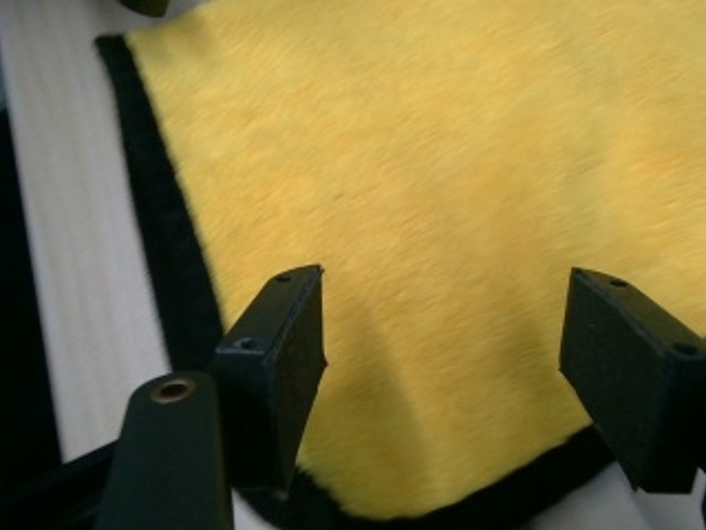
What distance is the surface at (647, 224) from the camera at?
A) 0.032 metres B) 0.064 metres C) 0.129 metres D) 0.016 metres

C)

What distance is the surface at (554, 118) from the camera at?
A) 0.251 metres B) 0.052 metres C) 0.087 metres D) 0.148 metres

D)

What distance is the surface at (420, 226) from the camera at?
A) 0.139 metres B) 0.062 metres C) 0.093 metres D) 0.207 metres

A)

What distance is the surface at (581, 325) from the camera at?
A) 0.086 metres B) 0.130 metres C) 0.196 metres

A)

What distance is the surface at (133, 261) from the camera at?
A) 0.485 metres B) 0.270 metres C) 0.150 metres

C)

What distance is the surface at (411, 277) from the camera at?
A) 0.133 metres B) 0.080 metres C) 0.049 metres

A)

